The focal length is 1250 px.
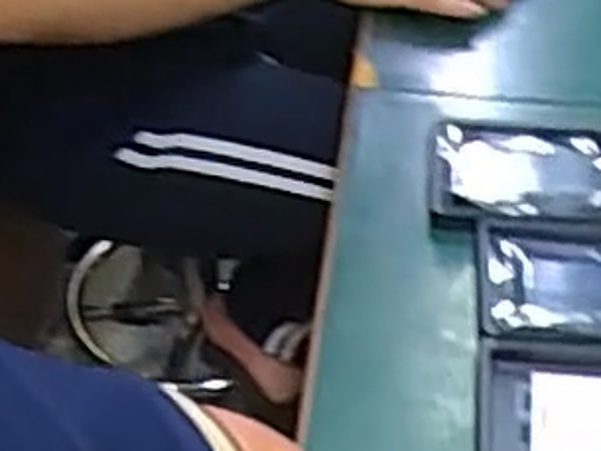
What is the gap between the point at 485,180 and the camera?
72.2 cm

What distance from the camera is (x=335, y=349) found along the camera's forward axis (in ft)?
2.113

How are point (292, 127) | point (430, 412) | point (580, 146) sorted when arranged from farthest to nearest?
point (292, 127)
point (580, 146)
point (430, 412)

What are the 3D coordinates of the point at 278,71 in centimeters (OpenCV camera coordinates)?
(-1.9, -13.8, 113.6)

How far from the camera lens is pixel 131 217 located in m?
1.142

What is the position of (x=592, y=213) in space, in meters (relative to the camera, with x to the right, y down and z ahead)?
(0.166, -0.007, 0.704)

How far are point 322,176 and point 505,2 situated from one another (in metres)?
0.271

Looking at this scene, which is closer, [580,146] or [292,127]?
[580,146]

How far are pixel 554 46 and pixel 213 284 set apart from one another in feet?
2.035

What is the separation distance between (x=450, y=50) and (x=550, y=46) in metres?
0.068

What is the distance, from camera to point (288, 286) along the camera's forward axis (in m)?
1.317

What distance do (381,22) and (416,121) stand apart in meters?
0.119

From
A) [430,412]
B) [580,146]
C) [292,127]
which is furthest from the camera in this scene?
[292,127]

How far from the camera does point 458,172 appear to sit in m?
0.726

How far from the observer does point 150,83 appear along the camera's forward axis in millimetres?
1072

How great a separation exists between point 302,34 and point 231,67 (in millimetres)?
76

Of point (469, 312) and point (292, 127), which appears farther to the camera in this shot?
point (292, 127)

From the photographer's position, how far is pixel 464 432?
0.589 m

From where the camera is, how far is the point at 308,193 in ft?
3.596

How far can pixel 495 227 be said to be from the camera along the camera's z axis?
2.279ft

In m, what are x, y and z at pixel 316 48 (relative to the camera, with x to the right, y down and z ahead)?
(0.014, -0.156, 1.109)

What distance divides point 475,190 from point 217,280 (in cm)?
67.9

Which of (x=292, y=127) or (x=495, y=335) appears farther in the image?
(x=292, y=127)
